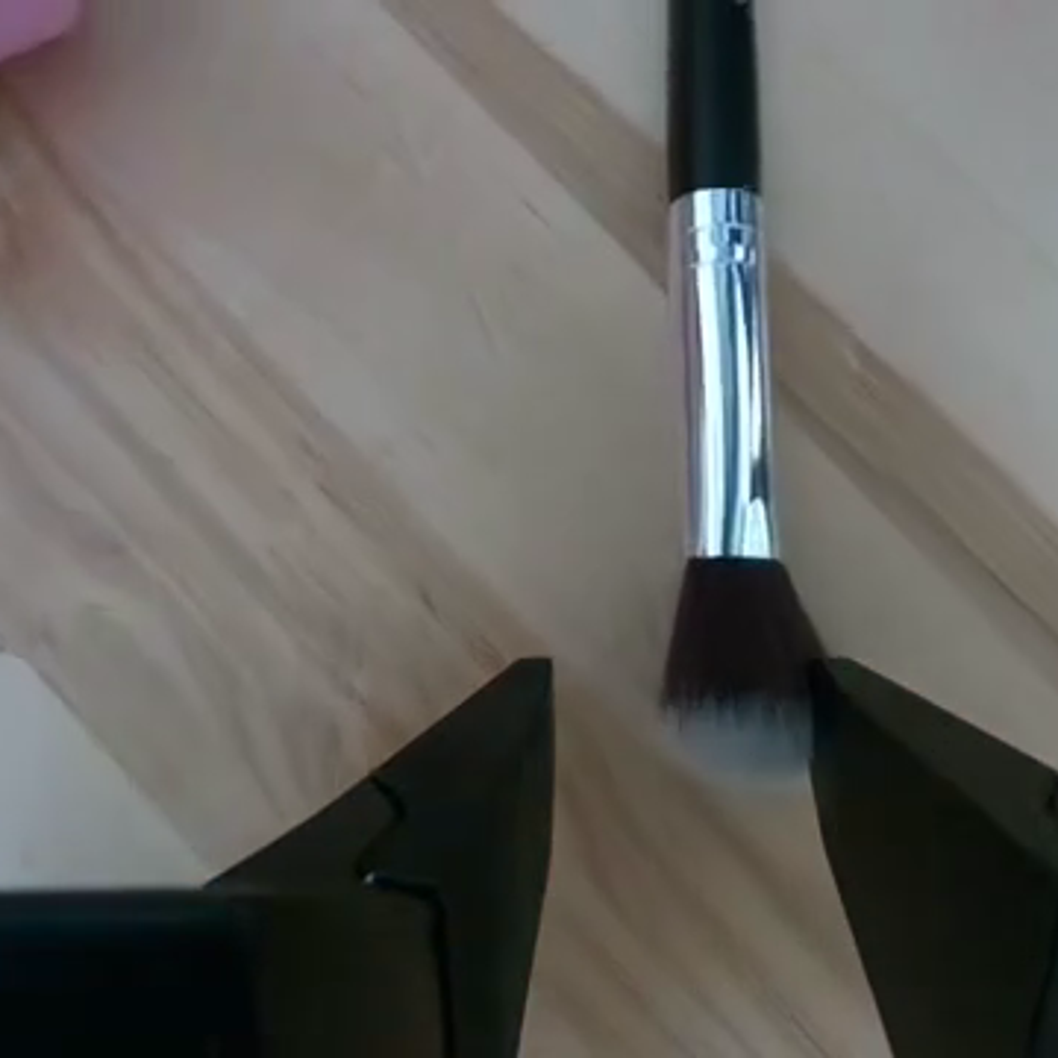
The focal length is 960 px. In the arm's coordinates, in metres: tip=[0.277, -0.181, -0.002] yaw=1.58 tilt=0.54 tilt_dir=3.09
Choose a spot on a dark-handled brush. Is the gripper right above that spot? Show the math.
Dark-handled brush: pixel (724, 324)
Where the gripper would land: (690, 705)
Offset right in the image ~ 0.005 m
Offset up in the image ~ 0.047 m
Image right, in the arm's axes = (cos(yaw), sin(yaw)) = (cos(1.58), sin(1.58)) = (-0.009, 1.000)
Image up, in the arm's axes = (-sin(yaw), cos(yaw)) = (-1.000, -0.009)
Move = offset right * image right + offset up * image up = 0.005 * (-0.009, 1.000) + 0.047 * (-1.000, -0.009) = (-0.047, 0.005) m
Goal = tip + move = (0.277, -0.181) + (-0.047, 0.005) = (0.230, -0.176) m
Length of the move = sqrt((-0.047)**2 + 0.005**2) = 0.047 m
Lined up (within 0.02 m)? 0.047 >= 0.02, so no
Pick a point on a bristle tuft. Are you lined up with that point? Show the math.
Bristle tuft: pixel (727, 683)
Where the gripper would land: (690, 705)
Offset right in the image ~ 0.004 m
Offset up in the image ~ 0.002 m
Image right, in the arm's axes = (cos(yaw), sin(yaw)) = (cos(1.58), sin(1.58)) = (-0.009, 1.000)
Image up, in the arm's axes = (-sin(yaw), cos(yaw)) = (-1.000, -0.009)
Move = offset right * image right + offset up * image up = 0.004 * (-0.009, 1.000) + 0.002 * (-1.000, -0.009) = (-0.002, 0.004) m
Goal = tip + move = (0.277, -0.181) + (-0.002, 0.004) = (0.275, -0.177) m
Length of the move = sqrt((-0.002)**2 + 0.004**2) = 0.004 m
Lined up (within 0.02 m)? 0.004 < 0.02, so yes
